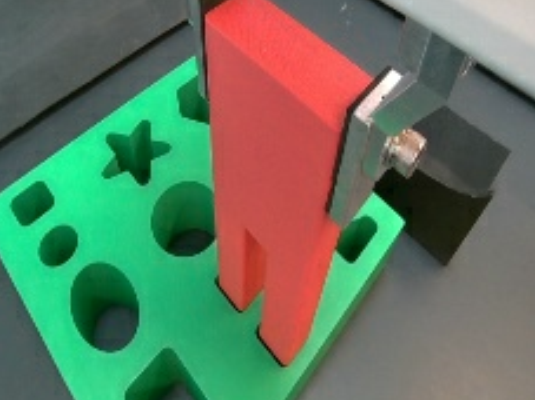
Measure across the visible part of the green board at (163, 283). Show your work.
Real size ≈ 23.8 cm
Edges: (23, 179), (301, 386)
Size in the image = √((301 − 23)² + (386 − 179)²) = 347 px
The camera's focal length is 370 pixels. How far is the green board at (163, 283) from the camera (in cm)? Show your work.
Depth = focal length × real size / size in the image = 370 × 23.8 / 347 = 25.4 cm
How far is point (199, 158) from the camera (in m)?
0.30
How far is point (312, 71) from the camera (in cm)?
12.0
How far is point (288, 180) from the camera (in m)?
0.14
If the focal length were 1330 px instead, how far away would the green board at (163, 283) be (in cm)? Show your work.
Depth = focal length × real size / size in the image = 1330 × 23.8 / 347 = 91.2 cm
